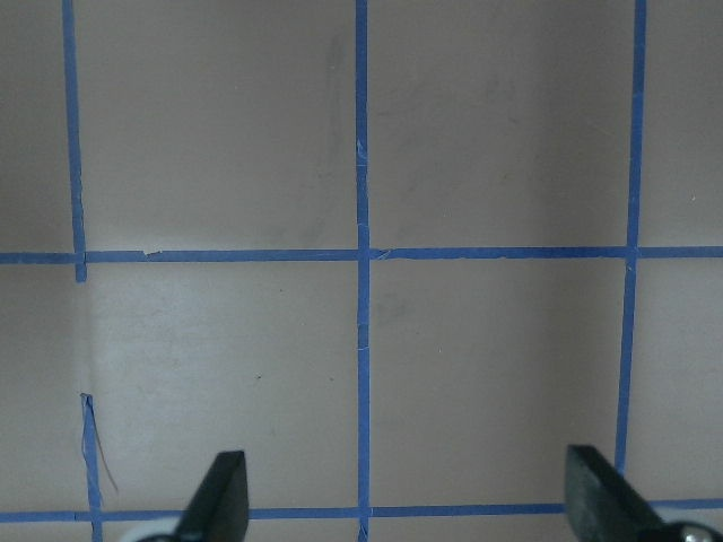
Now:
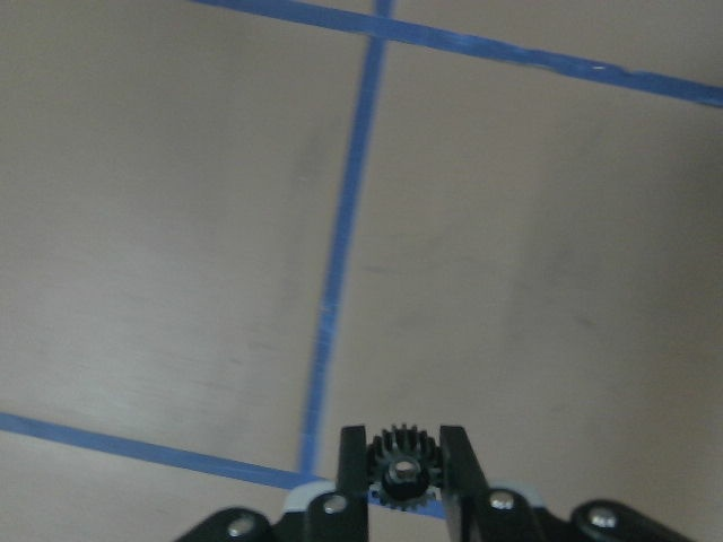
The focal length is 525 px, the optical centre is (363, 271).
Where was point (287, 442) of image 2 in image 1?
[294, 232]
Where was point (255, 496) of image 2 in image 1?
[280, 269]
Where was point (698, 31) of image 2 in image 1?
out of view
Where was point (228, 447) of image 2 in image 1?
[259, 242]
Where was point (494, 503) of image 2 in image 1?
on the gripper
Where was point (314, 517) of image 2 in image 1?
on the gripper
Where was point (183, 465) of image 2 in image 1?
[233, 258]
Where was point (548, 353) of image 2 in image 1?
[438, 153]
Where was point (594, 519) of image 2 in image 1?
on the gripper
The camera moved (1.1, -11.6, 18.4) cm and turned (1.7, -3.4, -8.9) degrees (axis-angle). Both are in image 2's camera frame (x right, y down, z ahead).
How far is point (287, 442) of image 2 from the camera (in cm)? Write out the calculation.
Match in image 1: (294, 232)
Lens distortion: small
Without the rotation = (294, 232) rotated by (-1.7, 3.4, 8.9) degrees = (331, 240)
Parallax in y = 240 - 442 = -202 px
Pixels from centre = 240 - 271 = -31 px
Depth = (focal length · move down - pixels from centre · move ahead) / parallax = (525 · (-11.6) - (-31) · 18.4) / (-202) = (-6090 - (-570.4)) / (-202) = -5519.6 / (-202) = 27.3 cm
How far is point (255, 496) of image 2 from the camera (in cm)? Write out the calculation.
Match in image 1: (280, 269)
Lens distortion: small
Without the rotation = (280, 269) rotated by (-1.7, 3.4, 8.9) degrees = (312, 274)
Parallax in y = 274 - 496 = -222 px
Pixels from centre = 274 - 271 = 3 px
Depth = (focal length · move down - pixels from centre · move ahead) / parallax = (525 · (-11.6) - 3 · 18.4) / (-222) = (-6090 - 55.2) / (-222) = -6145.2 / (-222) = 27.7 cm
